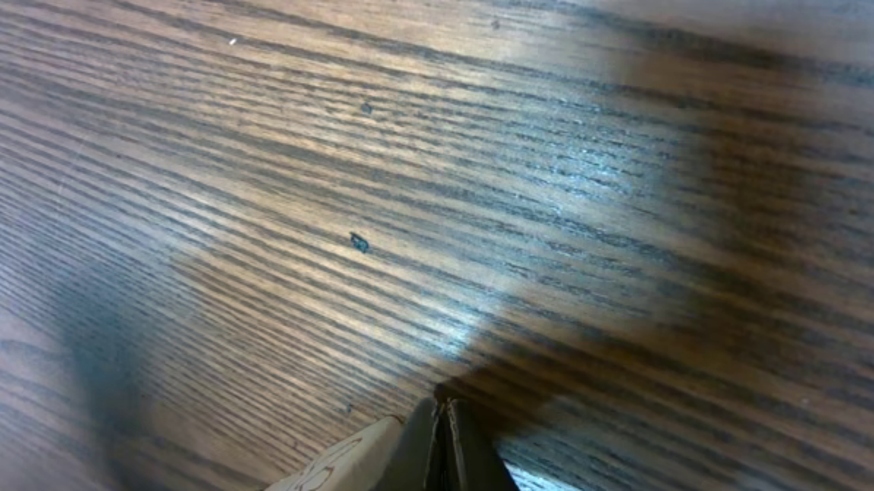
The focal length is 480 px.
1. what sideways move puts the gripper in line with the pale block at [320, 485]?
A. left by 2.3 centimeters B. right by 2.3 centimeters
A.
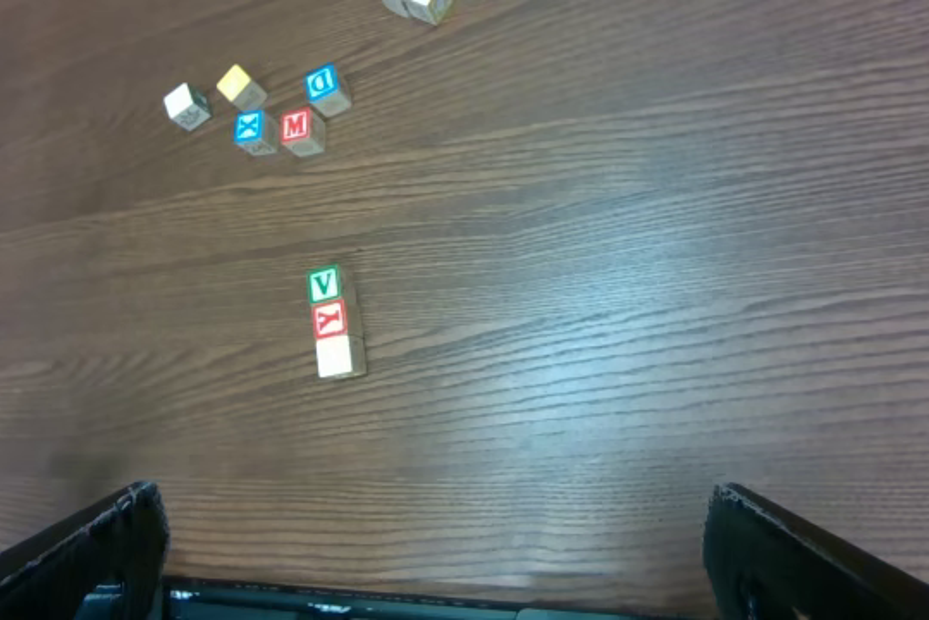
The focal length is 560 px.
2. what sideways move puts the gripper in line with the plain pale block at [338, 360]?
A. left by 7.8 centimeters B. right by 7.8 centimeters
A.
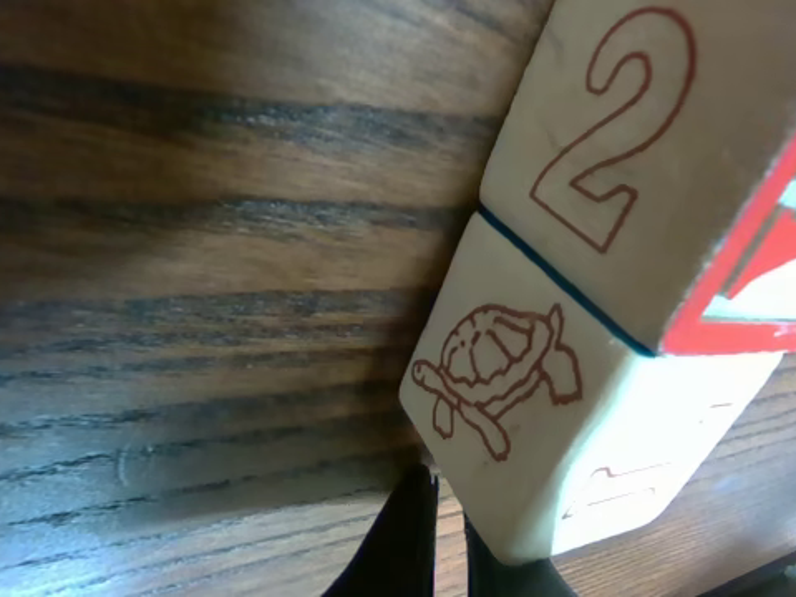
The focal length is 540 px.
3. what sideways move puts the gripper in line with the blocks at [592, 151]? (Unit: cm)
Right by 1.5 centimeters
